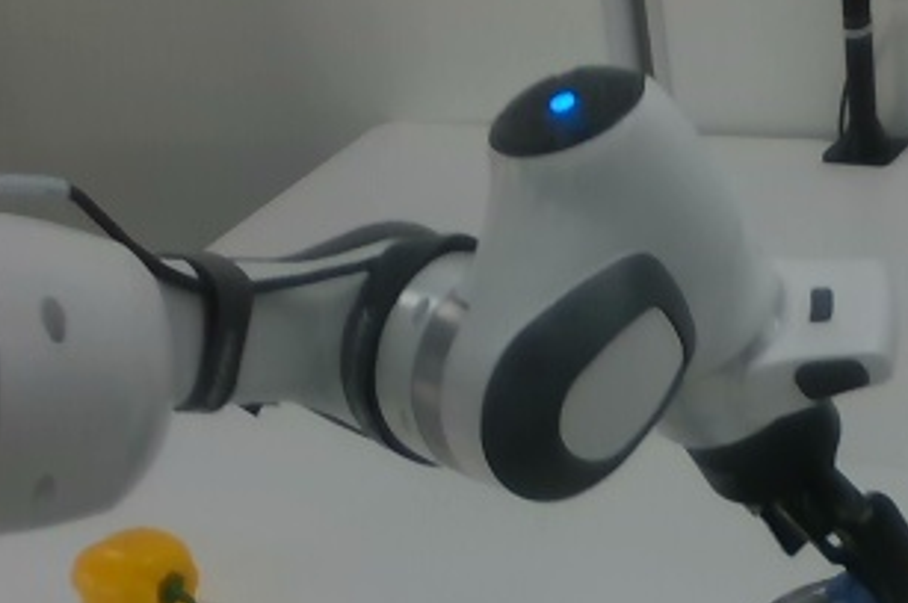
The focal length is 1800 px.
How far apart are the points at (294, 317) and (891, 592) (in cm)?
32.2
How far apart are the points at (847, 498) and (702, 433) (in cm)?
9.1
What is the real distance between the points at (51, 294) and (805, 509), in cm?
43.3
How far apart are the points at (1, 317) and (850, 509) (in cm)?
44.3
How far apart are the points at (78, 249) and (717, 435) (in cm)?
33.4
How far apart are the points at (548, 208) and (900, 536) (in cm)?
26.0
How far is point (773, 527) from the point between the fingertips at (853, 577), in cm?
5.2
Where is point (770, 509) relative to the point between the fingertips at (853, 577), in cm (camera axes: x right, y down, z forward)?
-4.4, -3.7, 0.6
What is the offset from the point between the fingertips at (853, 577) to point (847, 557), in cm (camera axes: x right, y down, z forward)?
-1.4, -1.3, -7.4
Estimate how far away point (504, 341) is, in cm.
71.9
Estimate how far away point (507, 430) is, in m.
0.724
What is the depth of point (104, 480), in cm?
59.8
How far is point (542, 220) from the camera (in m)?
0.726
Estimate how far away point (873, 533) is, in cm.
86.4
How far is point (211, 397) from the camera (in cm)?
75.5
